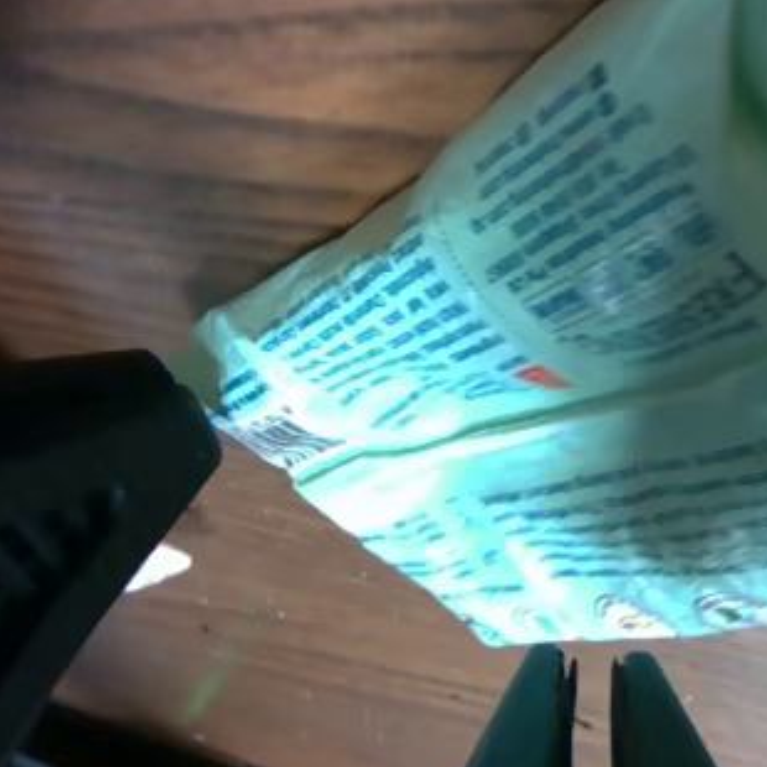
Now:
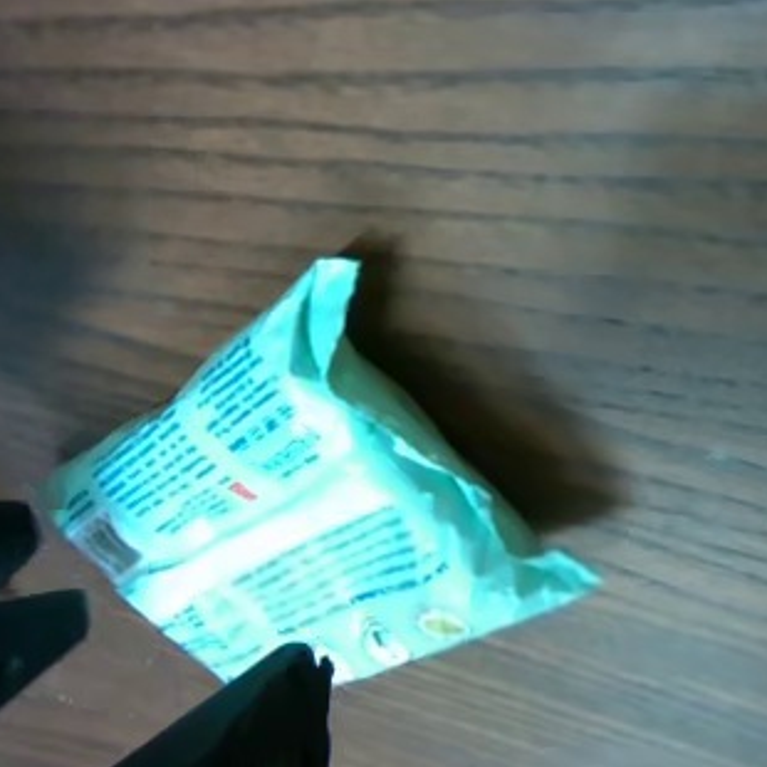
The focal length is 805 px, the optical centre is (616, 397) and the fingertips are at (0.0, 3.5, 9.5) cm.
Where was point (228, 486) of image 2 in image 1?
[517, 371]
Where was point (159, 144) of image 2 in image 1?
out of view
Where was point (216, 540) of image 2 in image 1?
[465, 432]
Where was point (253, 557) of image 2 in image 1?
[530, 472]
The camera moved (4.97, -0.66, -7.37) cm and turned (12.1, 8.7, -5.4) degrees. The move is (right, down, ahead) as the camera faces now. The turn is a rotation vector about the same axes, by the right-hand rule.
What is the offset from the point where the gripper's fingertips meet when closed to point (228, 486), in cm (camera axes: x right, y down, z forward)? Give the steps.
Match in image 1: (517, 371)
Lens distortion: small
Corrected for the turn = (517, 371) rotated by (-12.1, -8.7, 5.4) degrees = (382, 529)
Parallax in x = 382 - 228 = 154 px
Pixels from centre = 382 - 616 = -234 px
Depth = (focal length · move right - pixels from centre · move ahead) / parallax = (805 · 4.97 - (-234) · (-7.37)) / 154 = (4000.85 - 1724.58) / 154 = 2276.27 / 154 = 14.8 cm
Right of the camera = (x - centre x) · depth / focal length = (228 - 616) · 14.8 / 805 = -7.1 cm
Down from the camera = (y - centre y) · depth / focal length = (486 - 397) · 14.8 / 805 = 1.6 cm
From the fingertips = (right, down, depth) - fingertips = (-7.1, 1.6, 14.8) - (0.0, 3.5, 9.5) = (-7.1, -1.9, 5.3) cm
If I closed now, would that point be between the fingertips? no
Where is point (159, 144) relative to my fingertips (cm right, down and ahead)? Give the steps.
Match in image 1: out of view, so can't triangulate
Depth by eye ≈ 14.9 cm
Right of the camera = (x - centre x) · depth / focal length = (159 - 616) · 14.9 / 805 = -8.5 cm
Down from the camera = (y - centre y) · depth / focal length = (144 - 397) · 14.9 / 805 = -4.7 cm
From the fingertips = (right, down, depth) - fingertips = (-8.5, -4.7, 14.9) - (0.0, 3.5, 9.5) = (-8.5, -8.2, 5.4) cm
If I closed now, would that point be between the fingertips? no
